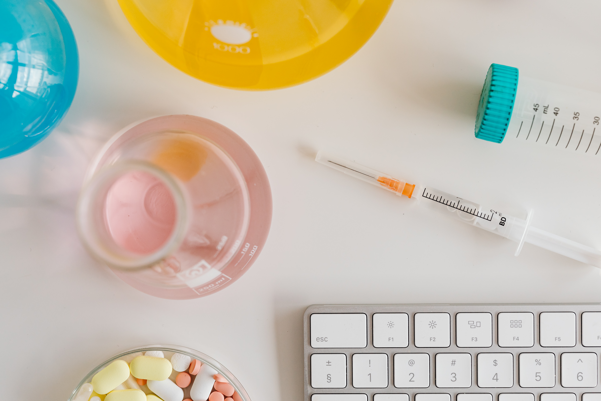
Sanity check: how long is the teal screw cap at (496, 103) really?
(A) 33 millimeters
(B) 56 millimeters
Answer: A
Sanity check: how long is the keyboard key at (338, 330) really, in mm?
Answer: 26 millimeters
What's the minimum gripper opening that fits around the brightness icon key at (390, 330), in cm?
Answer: 1.7 centimeters
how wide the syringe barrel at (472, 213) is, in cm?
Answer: 1.0 centimeters
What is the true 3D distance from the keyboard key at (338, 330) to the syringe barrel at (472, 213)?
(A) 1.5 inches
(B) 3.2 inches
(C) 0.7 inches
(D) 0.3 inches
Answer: B
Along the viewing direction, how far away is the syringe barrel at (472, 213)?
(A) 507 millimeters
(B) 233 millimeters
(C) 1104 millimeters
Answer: B
